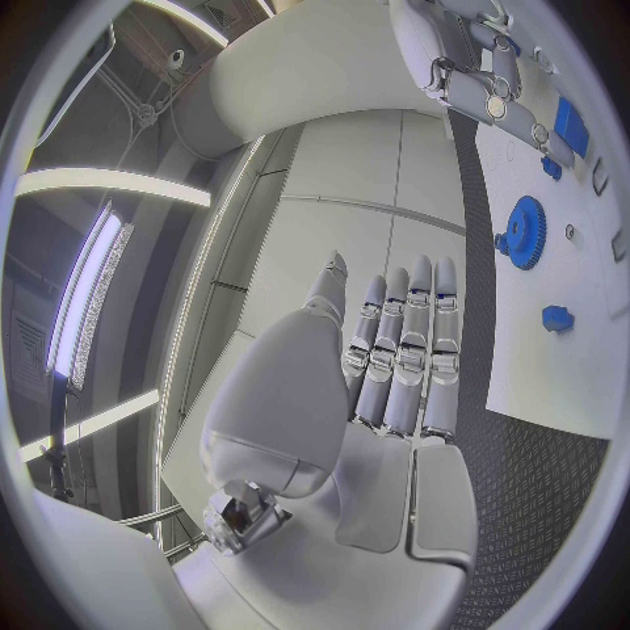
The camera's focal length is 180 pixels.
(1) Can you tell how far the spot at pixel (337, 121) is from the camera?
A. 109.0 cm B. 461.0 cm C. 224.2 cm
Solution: A.
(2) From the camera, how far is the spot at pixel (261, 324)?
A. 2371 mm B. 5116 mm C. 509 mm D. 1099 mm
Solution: D.
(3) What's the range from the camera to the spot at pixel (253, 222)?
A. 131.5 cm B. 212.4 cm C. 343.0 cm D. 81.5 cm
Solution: B.
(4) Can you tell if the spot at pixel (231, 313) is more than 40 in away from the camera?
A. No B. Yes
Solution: B.
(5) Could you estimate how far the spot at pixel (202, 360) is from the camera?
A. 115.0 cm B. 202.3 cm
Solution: B.
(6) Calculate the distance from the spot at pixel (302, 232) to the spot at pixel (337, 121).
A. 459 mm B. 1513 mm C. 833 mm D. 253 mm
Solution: C.
